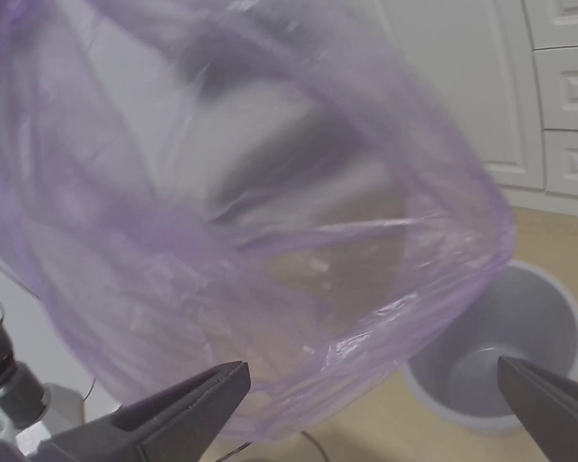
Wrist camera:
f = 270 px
less depth (the point at [437, 55] vs the point at [512, 384]) ... point at [512, 384]
the point at [500, 85] distance to camera (mm) ... 431
the point at [540, 97] observed depth (mm) ... 368
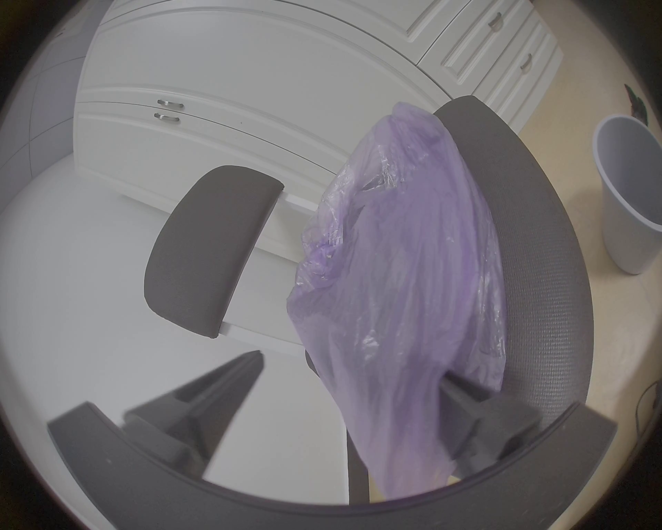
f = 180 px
less depth (the point at [243, 235] vs the point at [187, 174]) ... point at [243, 235]
the point at [246, 303] distance to camera (mm) ... 745
the point at [239, 221] observed depth (mm) ... 344
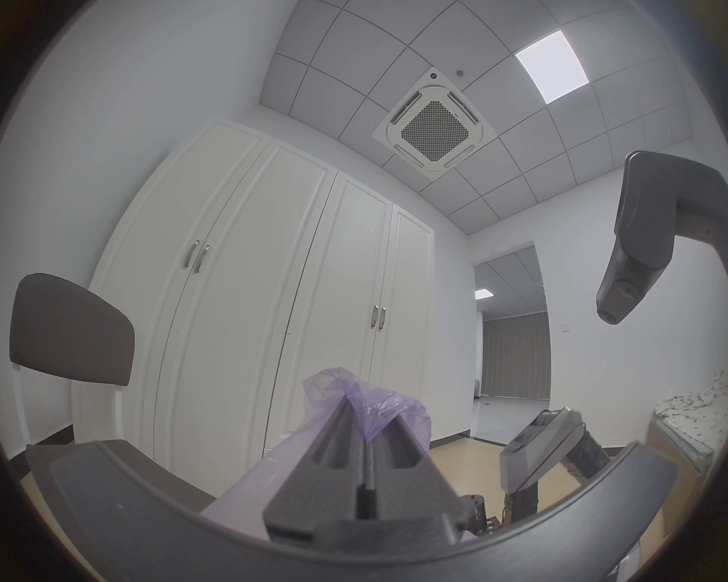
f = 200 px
less depth (the point at [361, 349] vs the point at [411, 274]) ... point at [361, 349]
the point at [352, 313] distance to camera (mm) ... 865
the point at [539, 349] observed depth (mm) ... 4673
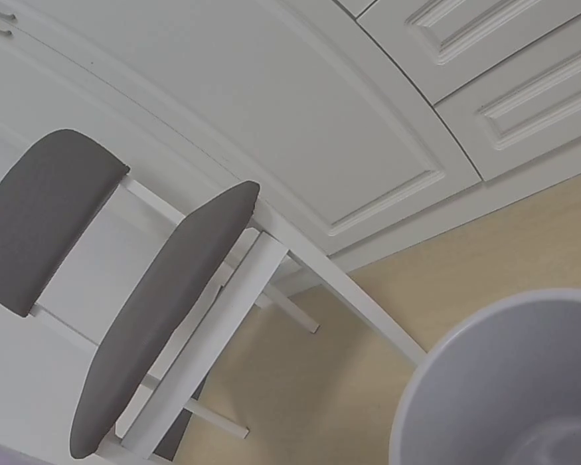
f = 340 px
less depth (the point at [336, 230] vs the point at [222, 335]) ... point at [222, 335]
the point at [388, 63] distance to camera (mm) ... 551
the point at [285, 127] observed depth (mm) ... 676
